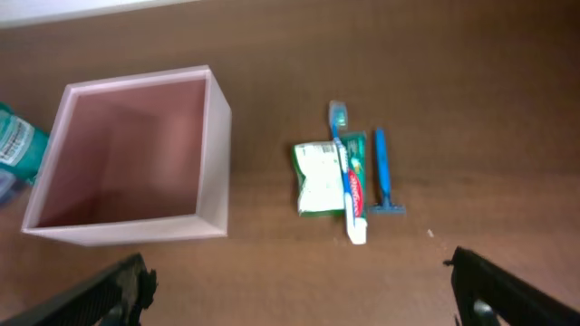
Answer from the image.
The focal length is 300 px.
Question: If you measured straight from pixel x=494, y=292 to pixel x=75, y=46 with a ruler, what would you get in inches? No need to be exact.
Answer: 28 in.

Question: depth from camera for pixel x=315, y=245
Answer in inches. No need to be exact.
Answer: 14 in.

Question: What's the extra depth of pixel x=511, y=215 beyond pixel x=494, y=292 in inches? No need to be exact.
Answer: 10 in.

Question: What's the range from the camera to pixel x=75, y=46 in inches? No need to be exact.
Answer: 22 in.

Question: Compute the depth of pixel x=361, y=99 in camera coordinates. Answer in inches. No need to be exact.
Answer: 17 in.

